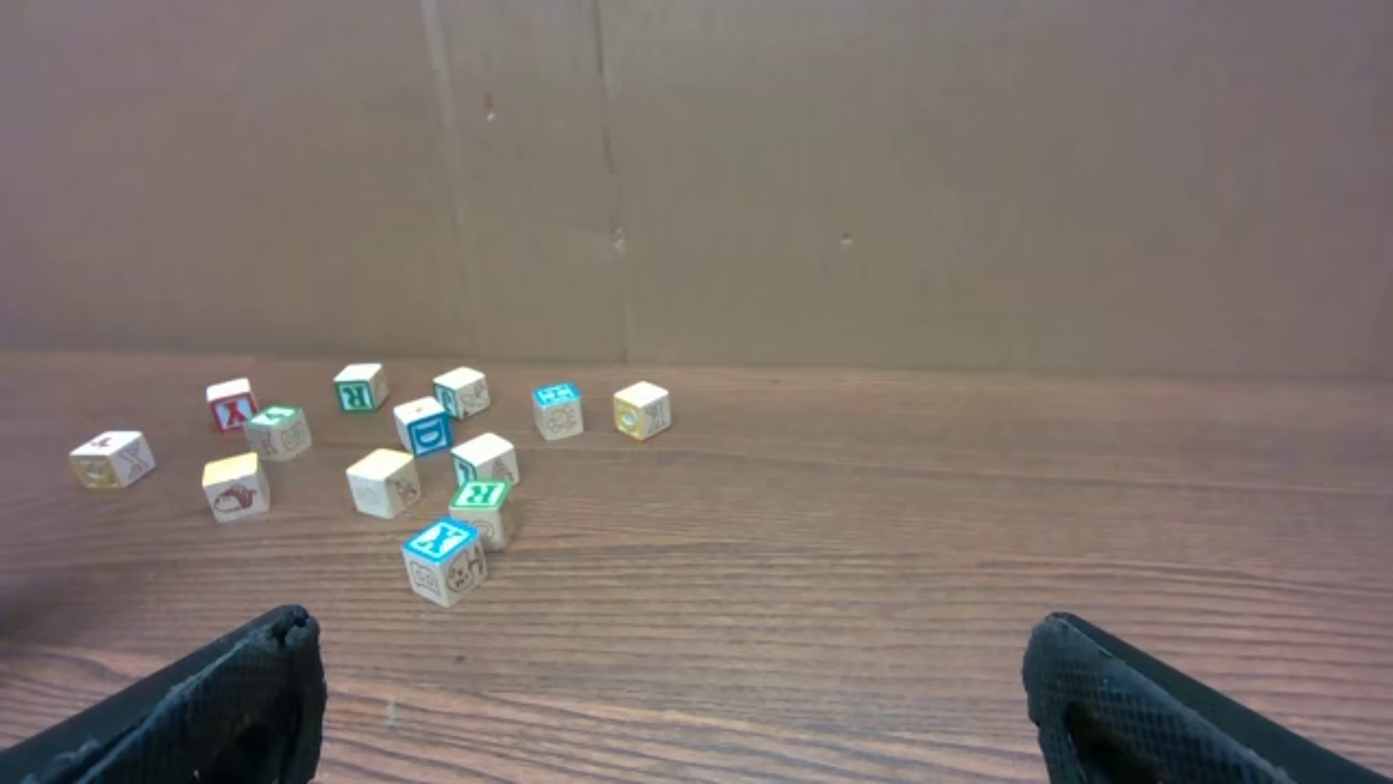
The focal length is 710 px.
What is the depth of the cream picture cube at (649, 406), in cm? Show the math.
True size ≈ 4.4 cm
Edge pixels: (617, 423), (669, 396)
Apparent size = sqrt((669 - 617)^2 + (423 - 396)^2) = 59 px
Depth = focal length * true size / apparent size = 710 * 4.4 / 59 = 52.9 cm
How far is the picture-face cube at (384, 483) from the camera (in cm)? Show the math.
True size ≈ 4.4 cm
Edge pixels: (375, 451), (394, 515)
Apparent size = sqrt((394 - 375)^2 + (515 - 451)^2) = 67 px
Depth = focal length * true size / apparent size = 710 * 4.4 / 67 = 46.6 cm
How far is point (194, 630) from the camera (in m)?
0.362
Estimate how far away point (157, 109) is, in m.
0.637
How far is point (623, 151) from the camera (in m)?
0.575
